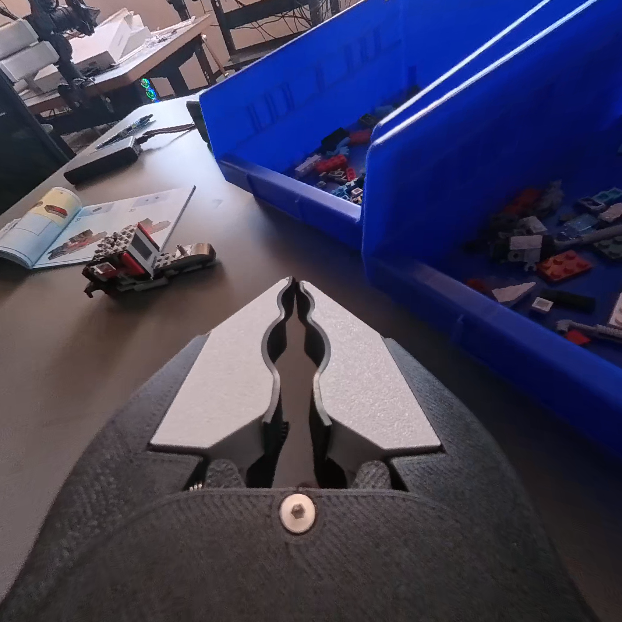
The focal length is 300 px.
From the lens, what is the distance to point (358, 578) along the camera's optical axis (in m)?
0.044

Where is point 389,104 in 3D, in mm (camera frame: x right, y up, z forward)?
(99, 265, 383)

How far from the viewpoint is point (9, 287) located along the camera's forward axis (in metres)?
0.347

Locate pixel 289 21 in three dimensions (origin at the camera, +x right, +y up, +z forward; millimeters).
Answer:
(-221, 2750, 2794)

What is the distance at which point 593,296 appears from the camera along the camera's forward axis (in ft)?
0.576

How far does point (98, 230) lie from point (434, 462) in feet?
1.495

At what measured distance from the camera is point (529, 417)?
0.150 meters

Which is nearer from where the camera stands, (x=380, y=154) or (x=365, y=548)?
(x=365, y=548)

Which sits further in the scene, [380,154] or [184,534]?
[380,154]

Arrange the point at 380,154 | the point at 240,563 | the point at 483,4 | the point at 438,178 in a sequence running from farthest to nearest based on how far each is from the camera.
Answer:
the point at 483,4 > the point at 438,178 > the point at 380,154 > the point at 240,563

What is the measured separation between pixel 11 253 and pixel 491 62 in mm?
491

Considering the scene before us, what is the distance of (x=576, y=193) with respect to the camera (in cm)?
22.3

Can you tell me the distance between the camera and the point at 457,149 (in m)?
0.164

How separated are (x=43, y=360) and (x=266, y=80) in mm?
338

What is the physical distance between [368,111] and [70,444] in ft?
1.509

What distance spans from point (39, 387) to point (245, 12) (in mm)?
3820

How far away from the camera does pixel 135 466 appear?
0.194 ft

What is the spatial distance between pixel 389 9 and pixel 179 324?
1.366ft

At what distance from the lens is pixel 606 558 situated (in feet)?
0.386

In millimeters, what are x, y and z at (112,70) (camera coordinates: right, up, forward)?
(-791, 951, 1133)

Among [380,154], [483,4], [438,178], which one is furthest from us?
[483,4]

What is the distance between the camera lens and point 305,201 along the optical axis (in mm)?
218
